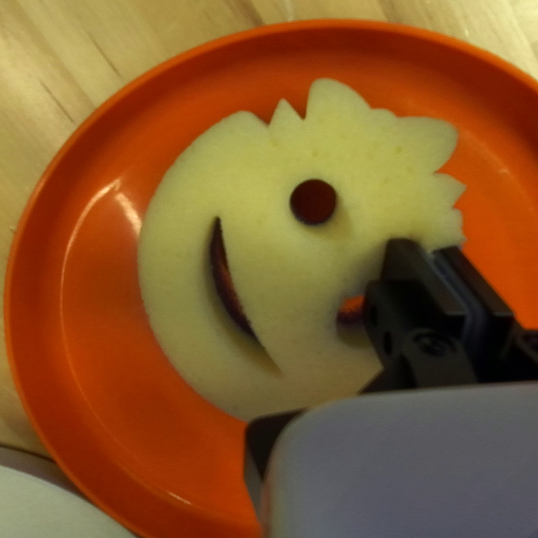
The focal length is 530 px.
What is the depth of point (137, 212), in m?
0.223
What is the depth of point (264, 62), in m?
0.192
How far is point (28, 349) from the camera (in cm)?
23.5
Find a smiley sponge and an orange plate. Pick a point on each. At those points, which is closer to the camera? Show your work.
Smiley sponge: at (284, 363), depth ~ 16.8 cm
Orange plate: at (142, 441), depth ~ 26.5 cm
Comparison: 16.8 < 26.5
Answer: smiley sponge
